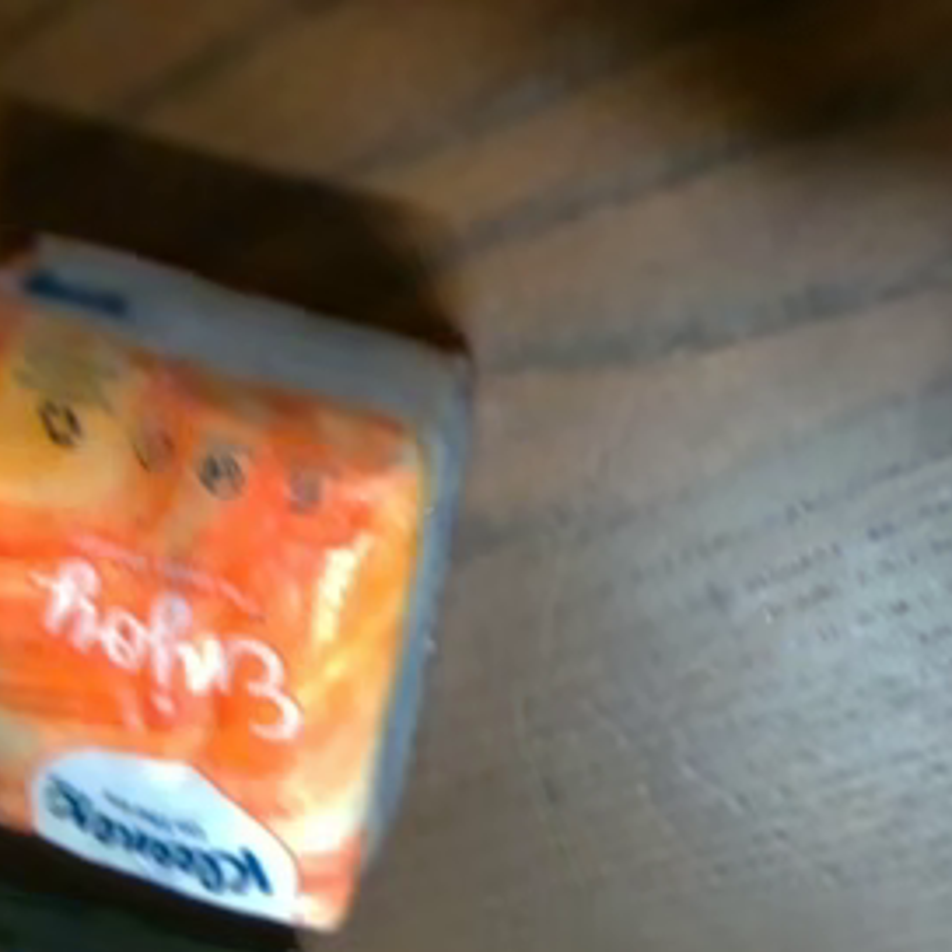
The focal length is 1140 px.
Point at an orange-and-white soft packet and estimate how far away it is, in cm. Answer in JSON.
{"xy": [197, 439], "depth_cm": 11.1}
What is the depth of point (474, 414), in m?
0.133
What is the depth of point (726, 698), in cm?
14.7
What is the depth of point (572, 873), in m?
0.168
